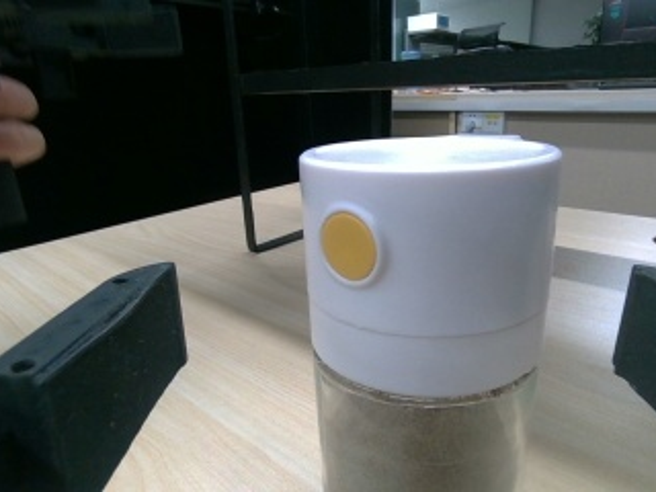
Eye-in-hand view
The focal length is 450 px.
**Depth of the smooth cap @ (429,263) from the viewer? Roughly is fine. Say it as you would aloud.**
Eight centimetres

**camera to the orange button @ (349,247) distance pls
Roughly is fine. Say it as you would aloud.**
Nine centimetres

**I'd like the distance from the camera to the spot at pixel (531,103). Roughly is fine. Say it as you would aloud.**
One hundred fifty-four centimetres

**Can you tell me which is farther away, the spot at pixel (531,160) or the spot at pixel (298,199)?**
The spot at pixel (298,199)

**Depth check: is the spot at pixel (542,130) in front of the spot at pixel (398,304) from the camera's point of view? (Y/N)**
N

**What's the range from the camera to the spot at pixel (277,415)? Roughly is fine. Say it as you would aloud.**
Twenty-three centimetres

**Camera distance of the spot at pixel (173,199)? Roughly is fine. Say it as you would aloud.**
One hundred forty-one centimetres

**Could you tell me how far apart the orange button @ (349,247) and the spot at pixel (277,415) really are? Roughly is fine. Say it as you would aloud.**
Sixteen centimetres

